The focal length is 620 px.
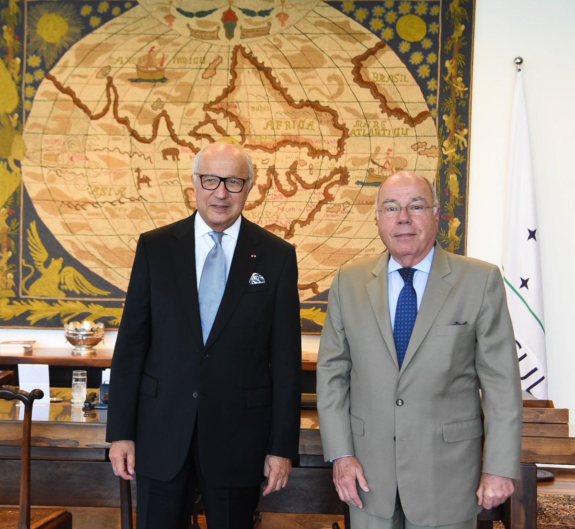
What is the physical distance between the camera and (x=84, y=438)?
7.86ft

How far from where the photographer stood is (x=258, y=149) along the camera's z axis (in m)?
4.01

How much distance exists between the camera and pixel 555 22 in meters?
3.94

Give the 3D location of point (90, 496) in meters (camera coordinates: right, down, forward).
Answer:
(-0.80, 0.94, 2.52)

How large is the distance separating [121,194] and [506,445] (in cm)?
302

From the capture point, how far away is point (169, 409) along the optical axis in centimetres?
190

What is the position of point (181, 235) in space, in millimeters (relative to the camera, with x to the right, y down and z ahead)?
(-346, -96, 2037)

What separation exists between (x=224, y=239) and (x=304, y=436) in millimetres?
876

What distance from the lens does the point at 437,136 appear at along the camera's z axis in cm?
396

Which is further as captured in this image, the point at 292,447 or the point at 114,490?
the point at 114,490

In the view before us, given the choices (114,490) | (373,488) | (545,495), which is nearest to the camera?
(373,488)

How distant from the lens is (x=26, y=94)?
409cm

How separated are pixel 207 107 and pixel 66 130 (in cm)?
93

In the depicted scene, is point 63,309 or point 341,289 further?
point 63,309

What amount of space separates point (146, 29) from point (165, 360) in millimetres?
2868

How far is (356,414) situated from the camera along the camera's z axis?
1.88m

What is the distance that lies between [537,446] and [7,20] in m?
4.01

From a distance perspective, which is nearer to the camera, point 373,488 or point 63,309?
point 373,488

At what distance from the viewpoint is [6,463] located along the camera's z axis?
2.51 meters

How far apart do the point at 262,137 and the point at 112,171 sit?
100cm

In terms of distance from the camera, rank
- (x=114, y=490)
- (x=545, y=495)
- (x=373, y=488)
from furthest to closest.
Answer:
1. (x=545, y=495)
2. (x=114, y=490)
3. (x=373, y=488)

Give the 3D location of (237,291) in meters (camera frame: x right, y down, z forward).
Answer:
(-0.15, 0.08, 1.95)

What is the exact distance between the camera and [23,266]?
4117 millimetres
